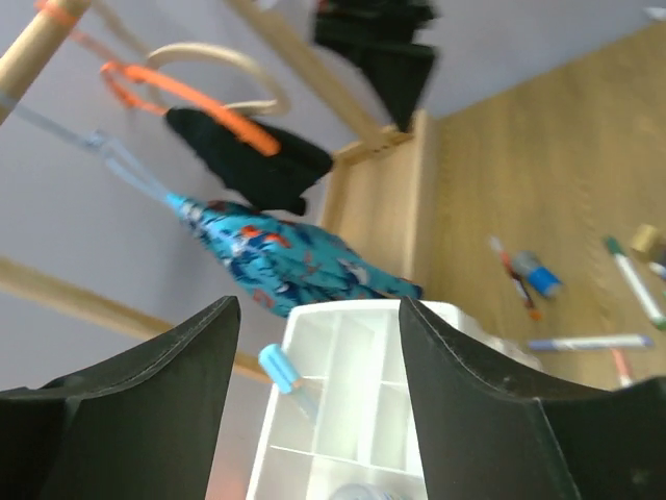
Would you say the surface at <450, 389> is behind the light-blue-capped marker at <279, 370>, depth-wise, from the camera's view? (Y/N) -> N
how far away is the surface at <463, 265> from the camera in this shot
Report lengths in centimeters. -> ~62.3 centimeters
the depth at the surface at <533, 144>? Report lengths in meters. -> ~0.637 meters
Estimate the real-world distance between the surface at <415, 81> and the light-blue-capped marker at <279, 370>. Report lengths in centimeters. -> ~27.3 centimeters
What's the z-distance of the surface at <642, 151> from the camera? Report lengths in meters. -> ~0.520 meters
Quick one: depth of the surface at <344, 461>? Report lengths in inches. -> ~12.2 inches
